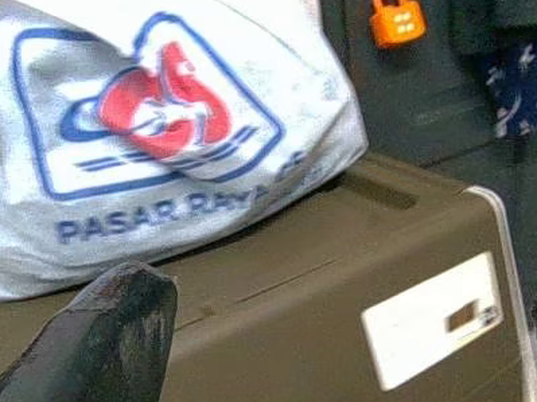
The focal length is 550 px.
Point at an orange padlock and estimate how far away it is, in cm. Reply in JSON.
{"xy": [397, 24], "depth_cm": 72.5}
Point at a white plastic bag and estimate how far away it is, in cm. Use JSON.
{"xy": [92, 112], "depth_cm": 31.8}
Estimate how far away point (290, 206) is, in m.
0.417
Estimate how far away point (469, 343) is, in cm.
35.5
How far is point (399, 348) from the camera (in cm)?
32.4
